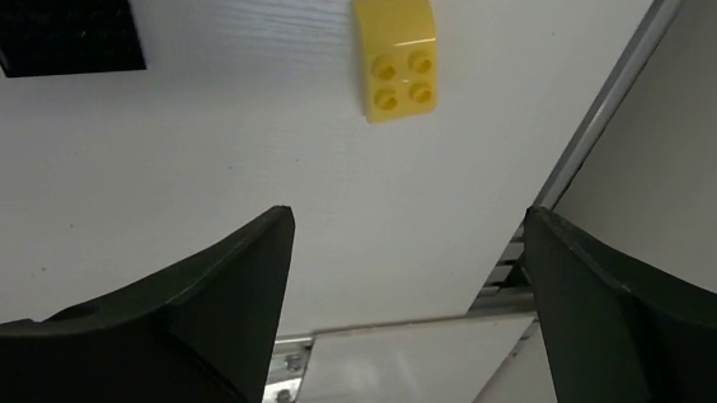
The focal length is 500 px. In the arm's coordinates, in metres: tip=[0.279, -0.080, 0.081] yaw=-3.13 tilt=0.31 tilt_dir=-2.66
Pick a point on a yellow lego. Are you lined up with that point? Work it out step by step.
Yellow lego: at (397, 22)
Spot straight below the gripper: (345, 49)
Offset right in the image ≈ 0.021 m
Offset up in the image ≈ 0.017 m
Image right, in the arm's axes = (cos(yaw), sin(yaw)) = (cos(-3.13), sin(-3.13)) = (-1.000, -0.012)
Image up, in the arm's axes = (-sin(yaw), cos(yaw)) = (0.012, -1.000)
Move = offset right · image right + offset up · image up = 0.021 · (-1.000, -0.012) + 0.017 · (0.012, -1.000) = (-0.021, -0.017) m
Target = tip + move = (0.279, -0.080) + (-0.021, -0.017) = (0.258, -0.097) m
Distance to move = √((-0.021)² + (-0.017)²) = 0.027 m
Lined up (within 0.02 m)? 0.027 ≥ 0.02, so no
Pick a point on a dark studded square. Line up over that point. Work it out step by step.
Dark studded square: at (66, 18)
Spot straight below the gripper: (345, 49)
Offset right in the image ≈ -0.099 m
Offset up in the image ≈ 0.031 m
Image right, in the arm's axes = (cos(yaw), sin(yaw)) = (cos(-3.13), sin(-3.13)) = (-1.000, -0.012)
Image up, in the arm's axes = (-sin(yaw), cos(yaw)) = (0.012, -1.000)
Move = offset right · image right + offset up · image up = -0.099 · (-1.000, -0.012) + 0.031 · (0.012, -1.000) = (0.099, -0.030) m
Target = tip + move = (0.279, -0.080) + (0.099, -0.030) = (0.378, -0.110) m
Distance to move = √(0.099² + (-0.030)²) = 0.103 m
Lined up before moving (within 0.02 m)? 0.103 ≥ 0.02, so no
